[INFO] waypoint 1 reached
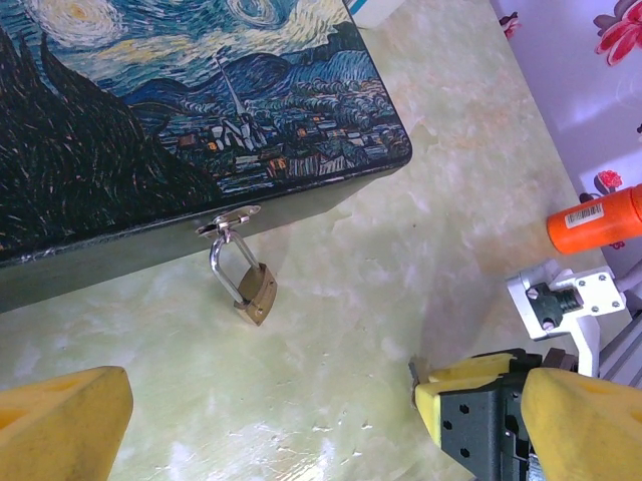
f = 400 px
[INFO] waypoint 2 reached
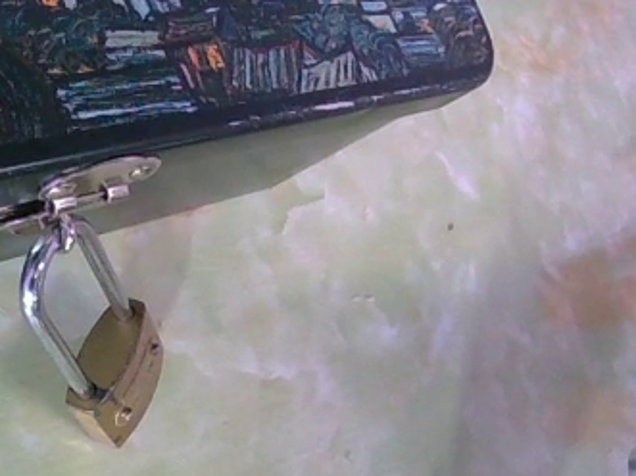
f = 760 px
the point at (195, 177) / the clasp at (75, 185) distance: 50 mm
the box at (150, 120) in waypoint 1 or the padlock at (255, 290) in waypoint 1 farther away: the padlock
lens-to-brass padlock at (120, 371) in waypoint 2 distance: 171 mm
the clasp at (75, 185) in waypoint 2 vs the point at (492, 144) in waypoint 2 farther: the point at (492, 144) in waypoint 2
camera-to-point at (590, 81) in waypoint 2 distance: 443 mm
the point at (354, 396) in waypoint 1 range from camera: 263 mm
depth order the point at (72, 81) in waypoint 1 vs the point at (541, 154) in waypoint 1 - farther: the point at (541, 154) in waypoint 1
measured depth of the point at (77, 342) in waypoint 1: 190 mm
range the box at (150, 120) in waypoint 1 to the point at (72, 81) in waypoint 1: 28 mm
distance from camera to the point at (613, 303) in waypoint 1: 204 mm
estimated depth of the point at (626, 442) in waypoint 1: 63 mm
